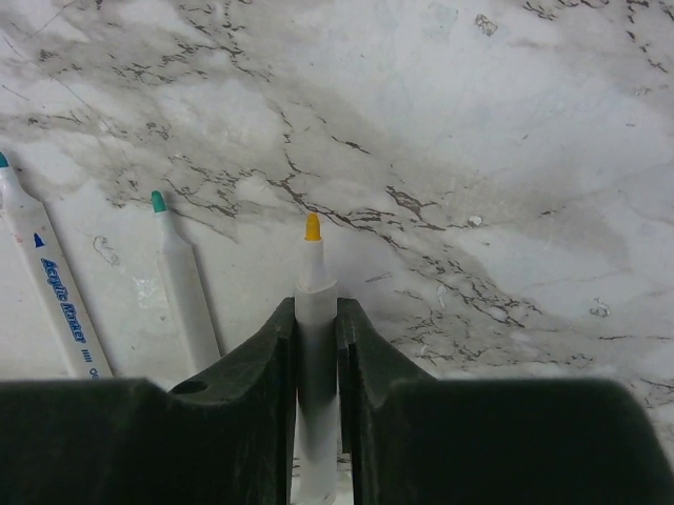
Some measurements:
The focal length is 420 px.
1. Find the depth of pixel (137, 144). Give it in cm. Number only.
14.3
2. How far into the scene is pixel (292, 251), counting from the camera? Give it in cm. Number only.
14.9
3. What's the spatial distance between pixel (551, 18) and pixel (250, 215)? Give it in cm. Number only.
11.7
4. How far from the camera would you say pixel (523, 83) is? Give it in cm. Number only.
13.5
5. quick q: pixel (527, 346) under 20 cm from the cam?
yes
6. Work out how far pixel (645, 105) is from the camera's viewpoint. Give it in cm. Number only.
13.5
